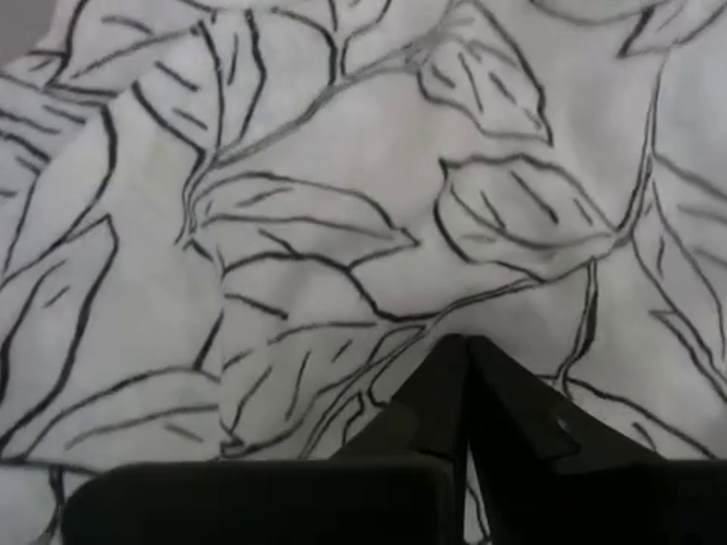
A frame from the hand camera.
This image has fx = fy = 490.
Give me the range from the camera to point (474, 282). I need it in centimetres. 10.7 centimetres
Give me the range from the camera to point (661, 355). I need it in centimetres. 10.3 centimetres
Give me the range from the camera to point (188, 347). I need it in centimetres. 10.6 centimetres
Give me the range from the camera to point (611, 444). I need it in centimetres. 5.8 centimetres
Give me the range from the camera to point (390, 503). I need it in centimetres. 3.6 centimetres
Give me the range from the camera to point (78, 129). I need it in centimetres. 11.0 centimetres
